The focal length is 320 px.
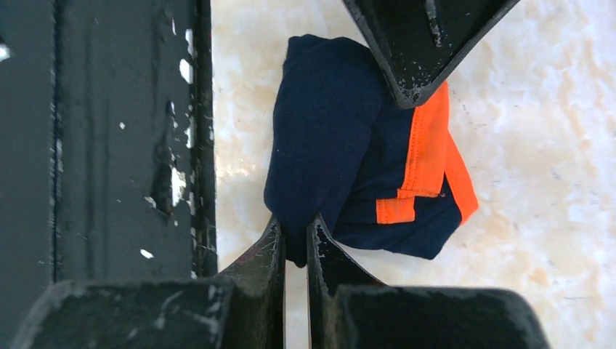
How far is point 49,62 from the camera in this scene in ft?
0.475

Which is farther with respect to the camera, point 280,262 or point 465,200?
point 465,200

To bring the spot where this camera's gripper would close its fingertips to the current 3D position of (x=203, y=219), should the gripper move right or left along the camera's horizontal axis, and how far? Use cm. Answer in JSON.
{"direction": "left", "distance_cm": 5.0}

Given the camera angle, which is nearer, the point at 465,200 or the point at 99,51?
the point at 99,51

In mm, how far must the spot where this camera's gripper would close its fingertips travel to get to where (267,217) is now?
28

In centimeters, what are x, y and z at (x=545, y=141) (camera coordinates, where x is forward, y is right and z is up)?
(21.9, 16.7, 2.5)

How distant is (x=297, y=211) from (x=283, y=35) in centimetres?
10.7

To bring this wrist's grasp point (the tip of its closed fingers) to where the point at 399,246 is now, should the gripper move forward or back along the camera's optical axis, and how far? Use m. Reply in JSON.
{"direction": "forward", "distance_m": 0.021}

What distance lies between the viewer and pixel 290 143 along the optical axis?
133 millimetres

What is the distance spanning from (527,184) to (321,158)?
0.165m

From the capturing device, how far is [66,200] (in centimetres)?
14.6

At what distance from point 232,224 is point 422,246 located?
0.337 ft

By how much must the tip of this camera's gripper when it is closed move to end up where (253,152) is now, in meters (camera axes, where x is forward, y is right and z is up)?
(0.022, -0.026, 0.034)

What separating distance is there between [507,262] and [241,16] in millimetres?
225

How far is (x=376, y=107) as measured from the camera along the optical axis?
0.148m

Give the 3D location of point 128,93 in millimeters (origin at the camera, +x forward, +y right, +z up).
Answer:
(156, -90, 42)

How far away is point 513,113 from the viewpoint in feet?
0.699

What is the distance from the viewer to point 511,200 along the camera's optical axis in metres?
0.209

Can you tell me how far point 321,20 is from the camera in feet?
0.604

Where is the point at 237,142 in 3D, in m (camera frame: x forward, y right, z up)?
(0.169, -0.038, 0.019)

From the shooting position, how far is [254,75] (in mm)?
173

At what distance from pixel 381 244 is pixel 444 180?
0.049 meters

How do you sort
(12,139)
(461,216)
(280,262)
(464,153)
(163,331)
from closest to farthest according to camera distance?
(163,331)
(280,262)
(12,139)
(461,216)
(464,153)

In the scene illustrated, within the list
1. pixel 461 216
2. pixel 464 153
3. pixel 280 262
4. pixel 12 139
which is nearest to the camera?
pixel 280 262

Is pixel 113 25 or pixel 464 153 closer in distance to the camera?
pixel 113 25

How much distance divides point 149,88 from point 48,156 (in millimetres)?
55

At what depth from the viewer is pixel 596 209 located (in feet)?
0.742
